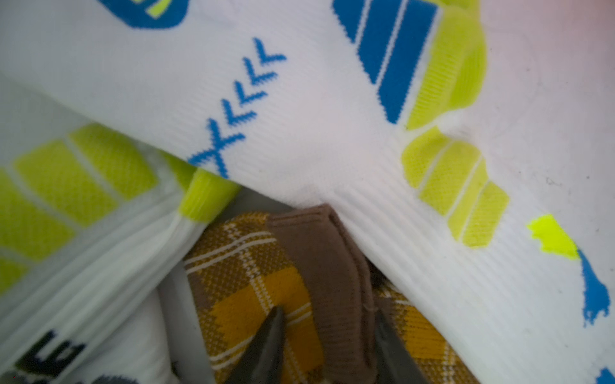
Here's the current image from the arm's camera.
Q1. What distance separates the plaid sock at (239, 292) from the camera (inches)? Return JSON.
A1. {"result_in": 3.2}

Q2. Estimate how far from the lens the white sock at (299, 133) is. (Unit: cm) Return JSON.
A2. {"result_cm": 7.9}

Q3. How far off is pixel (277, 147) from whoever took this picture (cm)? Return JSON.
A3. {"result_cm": 7.7}

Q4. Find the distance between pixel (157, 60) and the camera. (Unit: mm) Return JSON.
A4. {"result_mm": 71}

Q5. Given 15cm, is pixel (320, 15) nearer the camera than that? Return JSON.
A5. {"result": true}

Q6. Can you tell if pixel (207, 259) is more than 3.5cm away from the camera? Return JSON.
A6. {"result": true}

